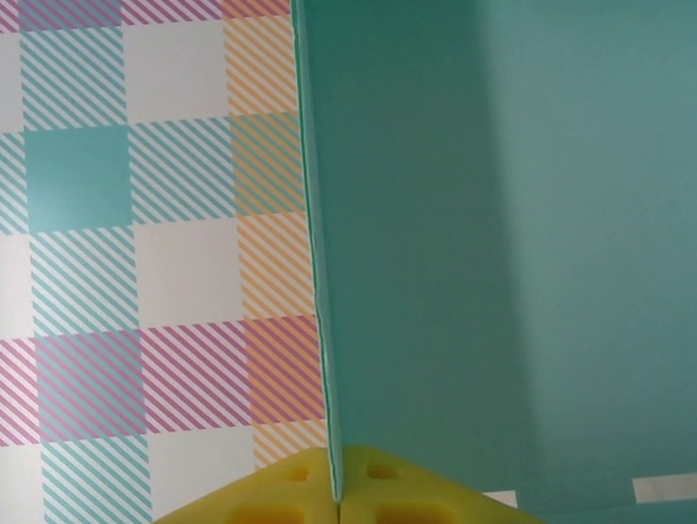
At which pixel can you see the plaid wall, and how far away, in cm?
(108, 227), 43.3 cm

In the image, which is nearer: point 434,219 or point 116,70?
point 434,219

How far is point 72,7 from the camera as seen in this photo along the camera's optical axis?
17.74 inches

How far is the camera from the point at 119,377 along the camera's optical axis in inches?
16.64

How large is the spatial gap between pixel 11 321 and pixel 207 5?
320 millimetres

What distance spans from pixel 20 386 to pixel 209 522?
44.4 cm

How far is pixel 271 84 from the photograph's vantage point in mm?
451

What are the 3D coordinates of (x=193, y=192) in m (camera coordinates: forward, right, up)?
(0.439, -0.132, 0.059)

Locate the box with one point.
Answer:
[514, 227]

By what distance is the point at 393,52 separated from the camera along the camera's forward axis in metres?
0.17

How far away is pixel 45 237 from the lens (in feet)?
1.41

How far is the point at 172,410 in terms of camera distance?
1.384ft

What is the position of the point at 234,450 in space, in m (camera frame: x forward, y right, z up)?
(0.421, -0.094, -0.157)

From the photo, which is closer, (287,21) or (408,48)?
(408,48)

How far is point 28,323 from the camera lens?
1.390ft

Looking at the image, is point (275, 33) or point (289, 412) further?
point (275, 33)

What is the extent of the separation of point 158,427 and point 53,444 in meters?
0.09

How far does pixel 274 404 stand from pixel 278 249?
0.13 metres

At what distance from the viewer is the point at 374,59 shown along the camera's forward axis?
0.17 m
